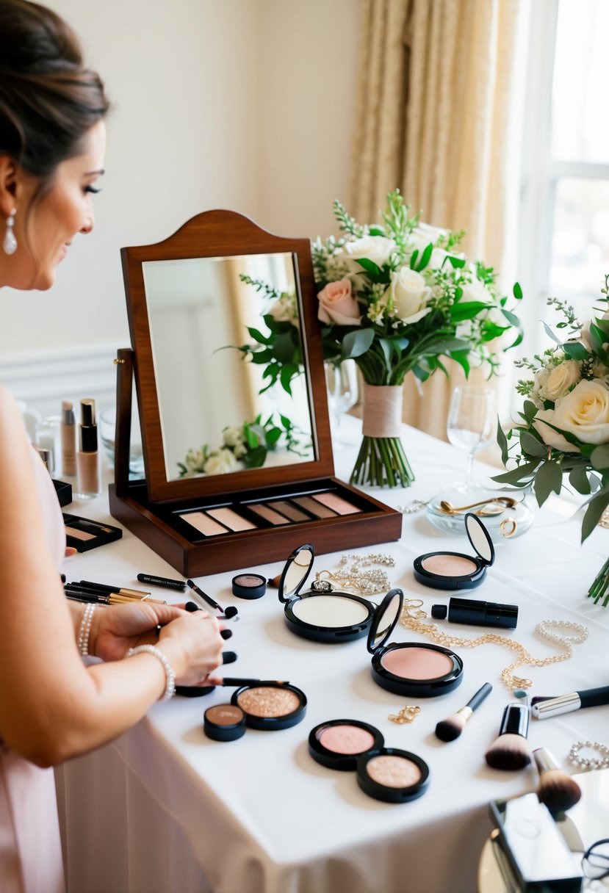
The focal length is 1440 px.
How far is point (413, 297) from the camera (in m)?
1.662
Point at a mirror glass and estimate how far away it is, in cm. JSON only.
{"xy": [222, 371], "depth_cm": 169.0}
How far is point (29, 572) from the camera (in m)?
1.117
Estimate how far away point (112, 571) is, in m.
1.516
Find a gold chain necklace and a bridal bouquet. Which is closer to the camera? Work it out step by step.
Gold chain necklace: pixel (491, 637), depth ≈ 139.8 cm
Bridal bouquet: pixel (404, 318), depth ≈ 167.5 cm
Compare the depths: 139.8 < 167.5
Closer to the camera: gold chain necklace
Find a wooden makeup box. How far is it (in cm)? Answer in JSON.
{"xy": [228, 396], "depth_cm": 169.5}
